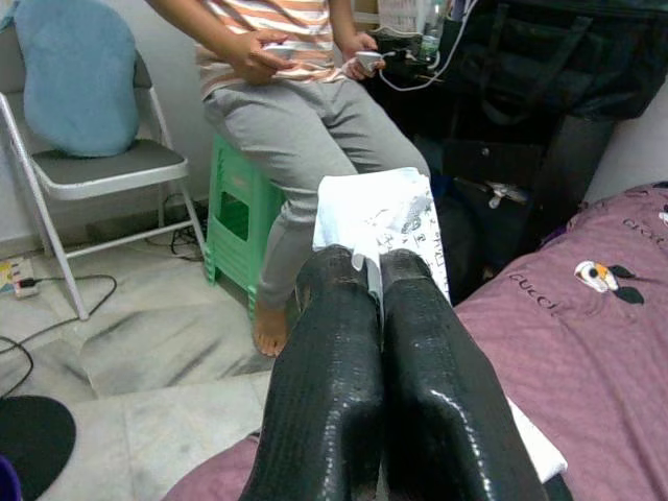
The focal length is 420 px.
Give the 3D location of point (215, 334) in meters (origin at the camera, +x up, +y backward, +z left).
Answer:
(-0.241, -1.172, 0.321)

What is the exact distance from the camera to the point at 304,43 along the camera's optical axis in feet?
3.07

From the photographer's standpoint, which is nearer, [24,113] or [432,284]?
[432,284]

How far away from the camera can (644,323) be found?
0.67 metres

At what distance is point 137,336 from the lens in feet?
3.74

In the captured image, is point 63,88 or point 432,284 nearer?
point 432,284

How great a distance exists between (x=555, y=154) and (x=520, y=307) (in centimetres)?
50.2

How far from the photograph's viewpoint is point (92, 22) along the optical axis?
117.7cm

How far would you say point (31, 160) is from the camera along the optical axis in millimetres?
1140

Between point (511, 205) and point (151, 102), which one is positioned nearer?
point (511, 205)

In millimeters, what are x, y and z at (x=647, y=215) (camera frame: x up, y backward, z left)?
(72, -965, -718)

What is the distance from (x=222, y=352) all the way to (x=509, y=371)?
0.78 metres

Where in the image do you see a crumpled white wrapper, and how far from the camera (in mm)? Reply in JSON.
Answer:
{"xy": [380, 221], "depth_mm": 118}

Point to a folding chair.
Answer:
(94, 172)

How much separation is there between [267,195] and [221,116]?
0.21m

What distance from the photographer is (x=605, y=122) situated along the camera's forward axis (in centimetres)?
108.5

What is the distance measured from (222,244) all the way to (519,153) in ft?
2.71

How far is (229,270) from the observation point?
1.24 metres

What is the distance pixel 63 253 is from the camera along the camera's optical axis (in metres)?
1.14
